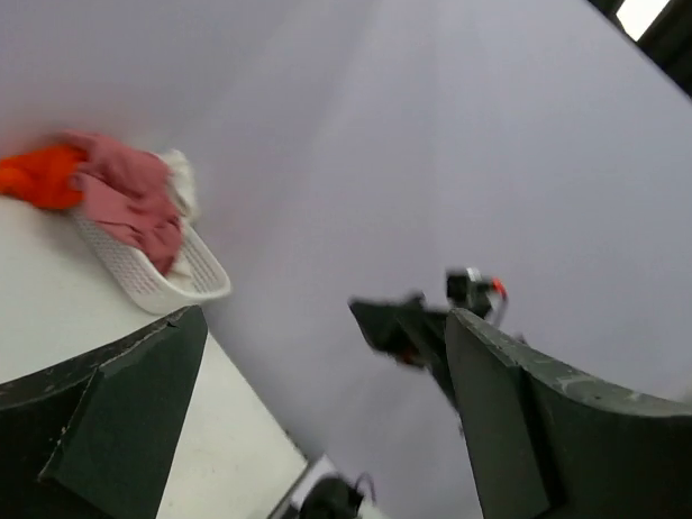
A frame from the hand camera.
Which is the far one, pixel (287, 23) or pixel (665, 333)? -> pixel (287, 23)
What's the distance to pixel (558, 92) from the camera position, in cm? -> 82
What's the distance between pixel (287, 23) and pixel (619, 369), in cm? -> 93
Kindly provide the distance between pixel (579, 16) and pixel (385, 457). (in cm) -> 92
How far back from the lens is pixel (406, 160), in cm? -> 89
